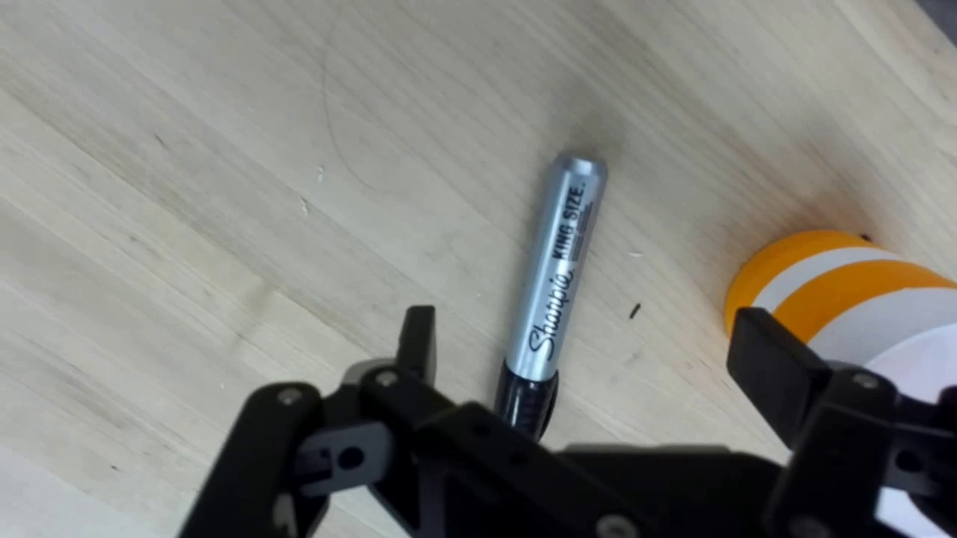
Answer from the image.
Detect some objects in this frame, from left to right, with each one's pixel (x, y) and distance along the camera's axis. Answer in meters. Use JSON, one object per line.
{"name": "silver Sharpie marker", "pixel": [526, 394], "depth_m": 0.229}
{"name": "orange and white cup", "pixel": [851, 300], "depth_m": 0.165}

